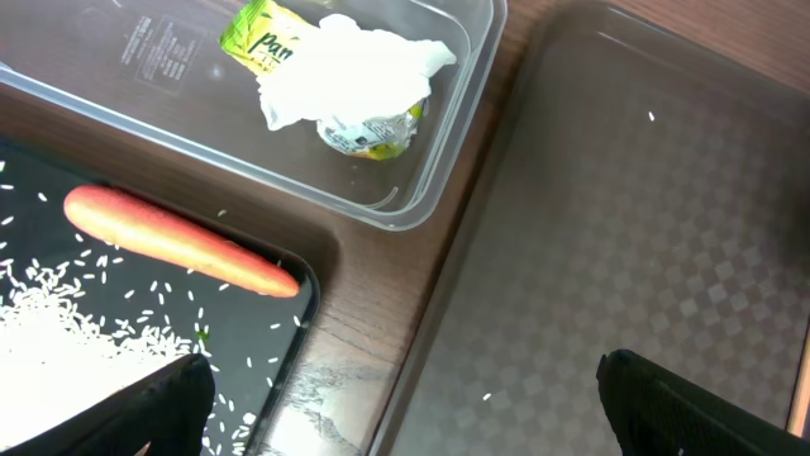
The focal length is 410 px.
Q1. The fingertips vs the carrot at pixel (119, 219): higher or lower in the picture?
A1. lower

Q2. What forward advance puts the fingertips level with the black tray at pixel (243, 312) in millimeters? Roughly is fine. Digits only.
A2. 136

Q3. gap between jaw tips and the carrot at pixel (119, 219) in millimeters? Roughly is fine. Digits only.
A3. 213

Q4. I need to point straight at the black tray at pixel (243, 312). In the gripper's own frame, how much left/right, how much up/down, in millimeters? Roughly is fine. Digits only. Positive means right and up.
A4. (-103, -88)

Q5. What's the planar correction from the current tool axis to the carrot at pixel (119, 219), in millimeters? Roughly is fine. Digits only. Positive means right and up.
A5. (-162, -24)

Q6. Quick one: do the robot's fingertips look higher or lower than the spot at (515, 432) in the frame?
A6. higher

